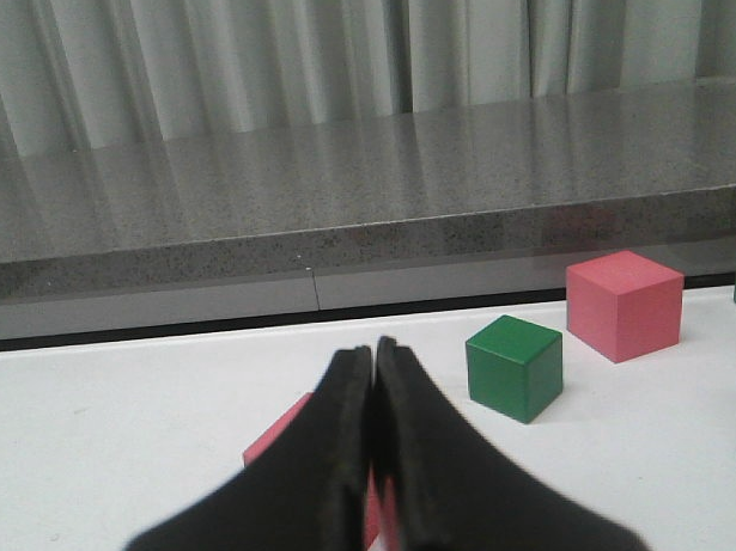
sensor-to-point [0, 463] distance (centimetres) ... 43
point [345, 469] distance to camera (centimetres) ... 7
Euclidean point [89, 108]–point [0, 463] (centimetres) ... 78
3D dist point [157, 317] to point [345, 469] (centimetres) ... 54
point [157, 317] range from camera (centimetres) ... 57
point [171, 469] camera distance (centimetres) ... 40
